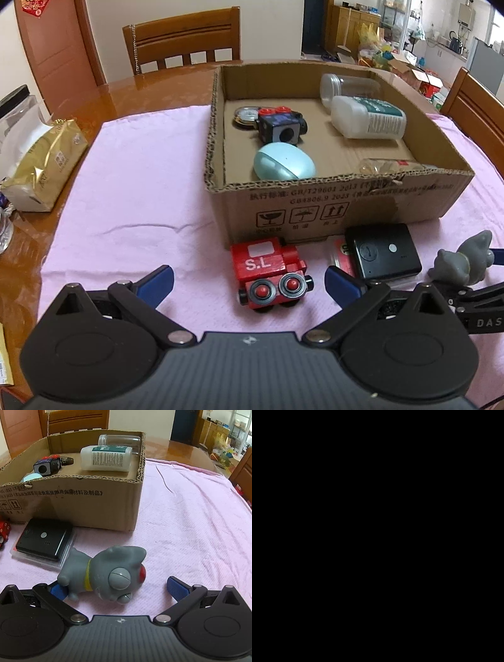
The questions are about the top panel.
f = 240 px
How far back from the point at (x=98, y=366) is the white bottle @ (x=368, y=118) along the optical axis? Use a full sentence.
The difference in camera distance, the white bottle @ (x=368, y=118) minus the point at (x=98, y=366), is 182 mm.
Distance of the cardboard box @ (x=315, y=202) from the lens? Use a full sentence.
The camera sees the cardboard box @ (x=315, y=202) at a depth of 150 mm.
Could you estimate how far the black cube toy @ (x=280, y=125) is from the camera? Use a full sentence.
From the look of it, the black cube toy @ (x=280, y=125) is 217 mm from the camera.
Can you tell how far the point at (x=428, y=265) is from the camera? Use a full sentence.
The point at (x=428, y=265) appears at a camera distance of 176 mm.
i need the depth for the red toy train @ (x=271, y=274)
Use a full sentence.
The camera is separated from the red toy train @ (x=271, y=274) by 155 mm.
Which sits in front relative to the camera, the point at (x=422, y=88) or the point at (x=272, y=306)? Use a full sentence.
Out of the point at (x=422, y=88) and the point at (x=272, y=306), closest to the camera is the point at (x=272, y=306).
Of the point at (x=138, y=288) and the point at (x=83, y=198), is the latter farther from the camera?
yep
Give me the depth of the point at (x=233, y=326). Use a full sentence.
The camera sees the point at (x=233, y=326) at a depth of 156 mm.
